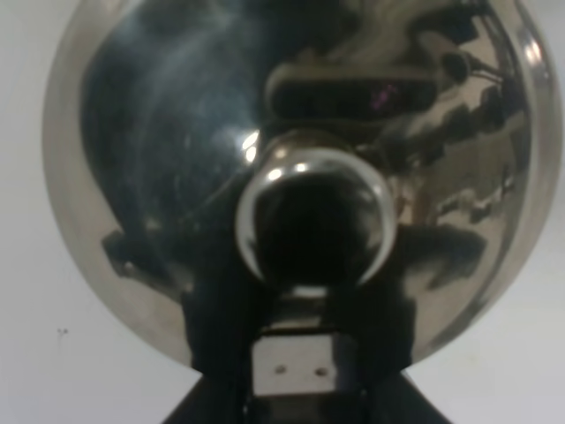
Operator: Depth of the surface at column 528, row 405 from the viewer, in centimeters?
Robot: The surface at column 528, row 405 sits about 26.2 cm away.
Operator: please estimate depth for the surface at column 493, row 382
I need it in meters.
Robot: The depth is 0.265 m.
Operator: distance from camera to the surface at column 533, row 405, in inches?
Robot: Approximately 10.2 in.
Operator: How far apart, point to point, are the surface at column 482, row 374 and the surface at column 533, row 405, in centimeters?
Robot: It comes to 2.7 cm.
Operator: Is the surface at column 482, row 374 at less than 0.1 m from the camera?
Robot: no
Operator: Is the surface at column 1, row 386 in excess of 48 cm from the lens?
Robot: no
